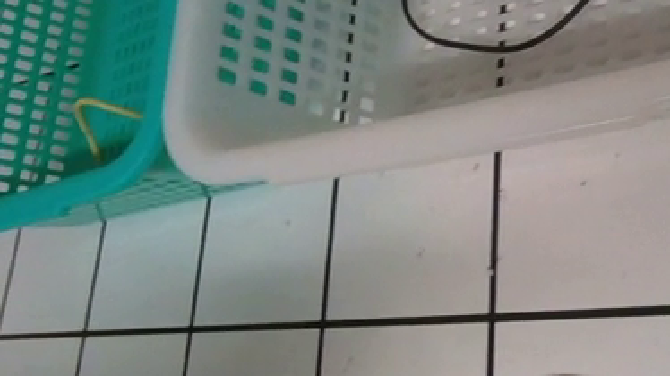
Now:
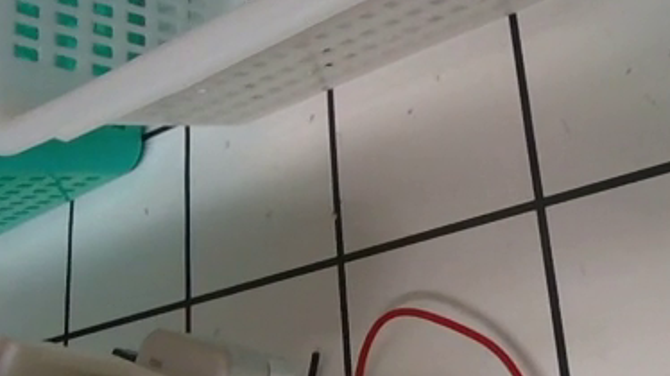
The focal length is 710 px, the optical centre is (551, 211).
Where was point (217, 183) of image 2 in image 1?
[367, 209]
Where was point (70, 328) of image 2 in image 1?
[196, 322]
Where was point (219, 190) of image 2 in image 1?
[368, 217]
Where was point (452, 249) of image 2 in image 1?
[614, 334]
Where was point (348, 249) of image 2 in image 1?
[501, 309]
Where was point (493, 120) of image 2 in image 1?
out of view
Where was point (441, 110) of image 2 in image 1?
[618, 190]
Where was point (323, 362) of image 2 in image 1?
out of view
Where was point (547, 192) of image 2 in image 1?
out of view
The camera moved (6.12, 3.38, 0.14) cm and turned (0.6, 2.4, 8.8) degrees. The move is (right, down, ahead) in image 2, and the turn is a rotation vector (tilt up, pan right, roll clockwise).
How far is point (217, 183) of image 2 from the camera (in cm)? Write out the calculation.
Same point in image 1: (367, 209)
Lens distortion: small
Without the rotation = (367, 209) rotated by (-0.6, -2.4, -8.8) degrees = (337, 247)
Shift in x = 337 - 217 = 120 px
Pixels from centre = 337 - 551 = -214 px
Depth = (focal length × move right - pixels from centre × move ahead) / shift = (710 × 6.12 - (-214) × 0.14) / 120 = (4345.2 - (-29.96)) / 120 = 4375.16 / 120 = 36.5 cm
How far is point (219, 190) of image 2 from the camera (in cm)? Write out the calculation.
Same point in image 1: (368, 217)
Lens distortion: small
Without the rotation = (368, 217) rotated by (-0.6, -2.4, -8.8) degrees = (340, 255)
Shift in x = 340 - 219 = 121 px
Pixels from centre = 340 - 551 = -211 px
Depth = (focal length × move right - pixels from centre × move ahead) / shift = (710 × 6.12 - (-211) × 0.14) / 121 = (4345.2 - (-29.54)) / 121 = 4374.74 / 121 = 36.2 cm
